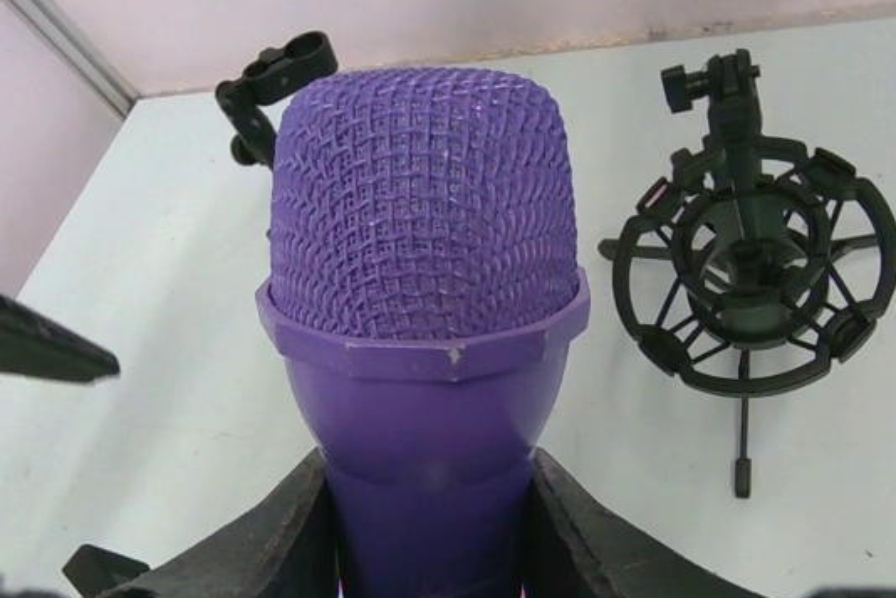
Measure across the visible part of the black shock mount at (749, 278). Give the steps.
True size ~ 9.7 cm
Endpoints: (642, 197), (850, 356)
Size in pixels = sqrt((850 - 642)**2 + (356 - 197)**2) = 262 px
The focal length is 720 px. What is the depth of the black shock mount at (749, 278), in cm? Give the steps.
Distance = focal length * true size / size in pixels = 720 * 9.7 / 262 = 26.7 cm
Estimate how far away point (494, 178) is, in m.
0.09
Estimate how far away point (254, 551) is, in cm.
8.9
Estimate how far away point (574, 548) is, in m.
0.09
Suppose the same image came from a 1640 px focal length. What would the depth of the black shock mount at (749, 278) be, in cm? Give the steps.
Distance = focal length * true size / size in pixels = 1640 * 9.7 / 262 = 60.7 cm
